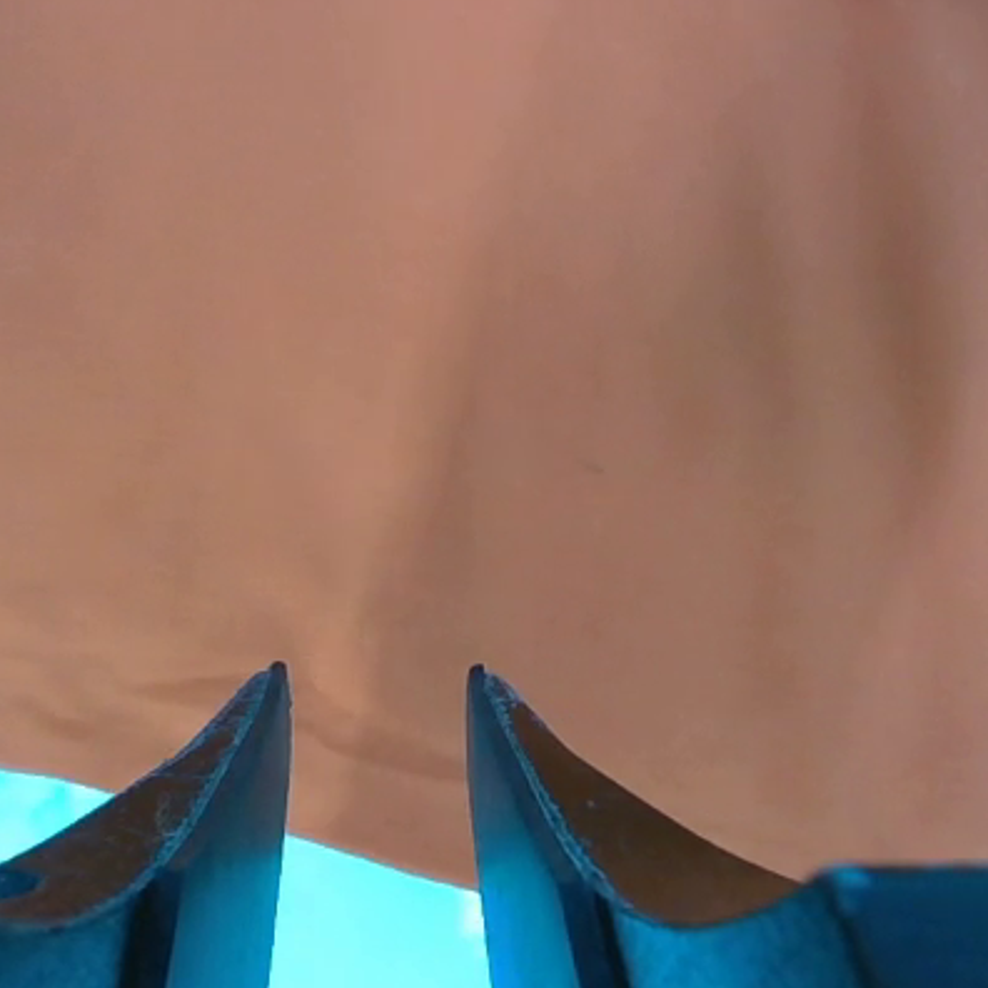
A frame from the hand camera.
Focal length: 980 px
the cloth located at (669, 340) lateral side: right
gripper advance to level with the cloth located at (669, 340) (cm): 6.7
